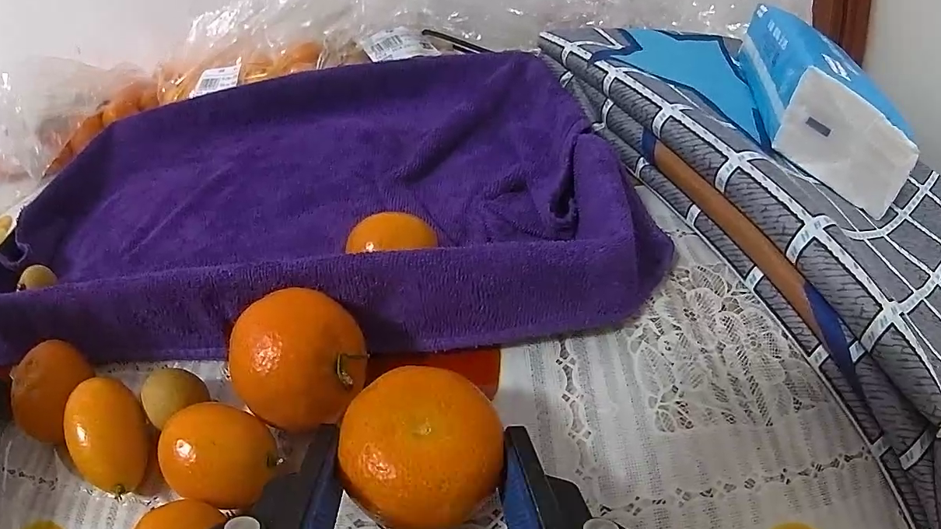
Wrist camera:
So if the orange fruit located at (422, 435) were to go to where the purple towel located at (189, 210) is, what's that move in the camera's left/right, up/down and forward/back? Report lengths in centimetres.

left: 13.1 centimeters / up: 8.6 centimeters / forward: 14.2 centimeters

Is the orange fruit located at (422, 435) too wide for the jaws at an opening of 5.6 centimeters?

nope

